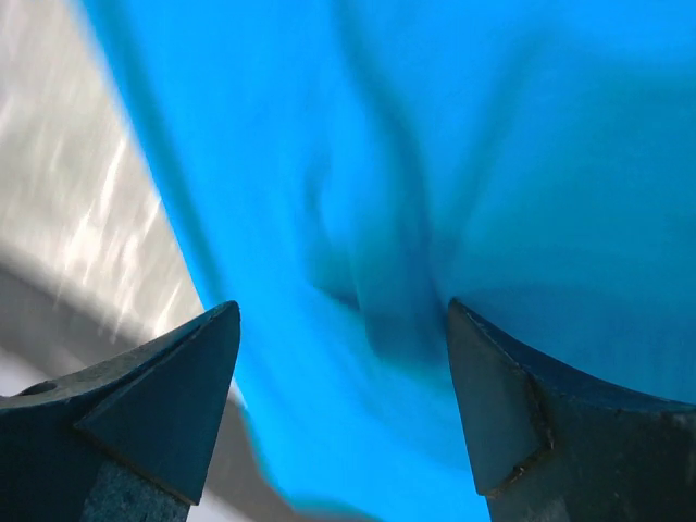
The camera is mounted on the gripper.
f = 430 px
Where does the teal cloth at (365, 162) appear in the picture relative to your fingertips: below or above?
above
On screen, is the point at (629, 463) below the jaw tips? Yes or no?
yes
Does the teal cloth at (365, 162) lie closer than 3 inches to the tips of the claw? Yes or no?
yes
